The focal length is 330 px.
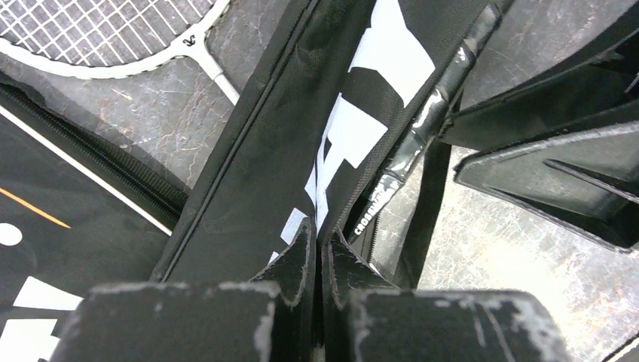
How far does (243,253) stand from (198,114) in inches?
3.92

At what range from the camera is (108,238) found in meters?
0.22

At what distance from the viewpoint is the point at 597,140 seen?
0.409ft

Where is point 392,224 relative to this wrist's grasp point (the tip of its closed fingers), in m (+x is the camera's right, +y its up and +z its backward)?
(0.054, -0.014, -0.104)

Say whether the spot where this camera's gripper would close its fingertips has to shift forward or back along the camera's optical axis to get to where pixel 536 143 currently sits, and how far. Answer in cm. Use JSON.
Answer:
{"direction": "back", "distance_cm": 1.8}

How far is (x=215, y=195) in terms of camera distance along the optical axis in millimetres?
227

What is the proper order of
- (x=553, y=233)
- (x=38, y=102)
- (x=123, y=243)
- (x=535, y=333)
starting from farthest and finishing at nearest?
(x=553, y=233)
(x=123, y=243)
(x=38, y=102)
(x=535, y=333)

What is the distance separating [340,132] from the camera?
0.13m

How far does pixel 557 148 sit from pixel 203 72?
7.76 inches

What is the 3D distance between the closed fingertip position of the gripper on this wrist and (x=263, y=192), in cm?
8.5

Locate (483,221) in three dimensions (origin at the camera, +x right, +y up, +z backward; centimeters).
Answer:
(12.8, -3.2, -26.2)

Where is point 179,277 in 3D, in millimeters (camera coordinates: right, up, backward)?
(-103, -68, -231)

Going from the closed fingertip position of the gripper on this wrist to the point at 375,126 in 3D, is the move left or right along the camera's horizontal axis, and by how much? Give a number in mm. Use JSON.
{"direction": "right", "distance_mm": 20}

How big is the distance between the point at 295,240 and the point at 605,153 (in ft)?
0.41

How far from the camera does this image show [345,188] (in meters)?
0.12

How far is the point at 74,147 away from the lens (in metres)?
0.20

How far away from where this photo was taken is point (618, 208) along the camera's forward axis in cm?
14.1

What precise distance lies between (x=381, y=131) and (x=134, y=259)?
20.3cm

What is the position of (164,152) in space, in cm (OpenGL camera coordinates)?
(-10.8, 2.0, -21.8)

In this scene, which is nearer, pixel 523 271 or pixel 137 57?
pixel 137 57

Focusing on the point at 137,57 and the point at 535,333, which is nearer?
the point at 535,333

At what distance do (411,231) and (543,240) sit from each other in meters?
0.12

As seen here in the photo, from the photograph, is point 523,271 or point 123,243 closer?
point 123,243

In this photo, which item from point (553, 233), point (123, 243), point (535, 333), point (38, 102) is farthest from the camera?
point (553, 233)

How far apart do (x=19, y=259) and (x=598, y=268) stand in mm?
456

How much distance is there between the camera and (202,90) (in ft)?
0.69

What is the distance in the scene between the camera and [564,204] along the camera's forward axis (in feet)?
0.48
